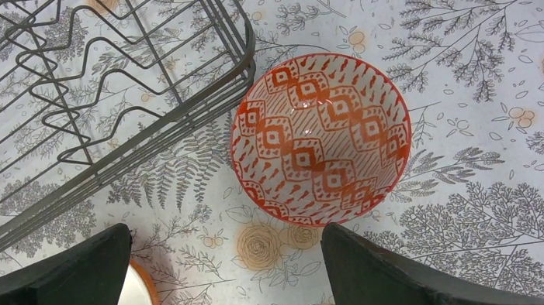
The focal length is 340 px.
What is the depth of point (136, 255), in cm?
33.8
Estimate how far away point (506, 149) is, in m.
0.257
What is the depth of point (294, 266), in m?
0.296
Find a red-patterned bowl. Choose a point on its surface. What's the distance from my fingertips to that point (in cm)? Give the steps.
Where the fingertips would meet: at (225, 230), depth ≈ 14.9 cm
Red-patterned bowl: at (321, 131), depth ≈ 26.9 cm
Ahead = object depth − fingertip depth = 26.9 − 14.9 = 12.0 cm
Right of the fingertips ≈ 7.6 cm
Down from the fingertips ≈ -6.5 cm
Distance = √(ahead² + right² + down²) = √(12.0² + 7.6² + (-6.5)²) = 15.6 cm
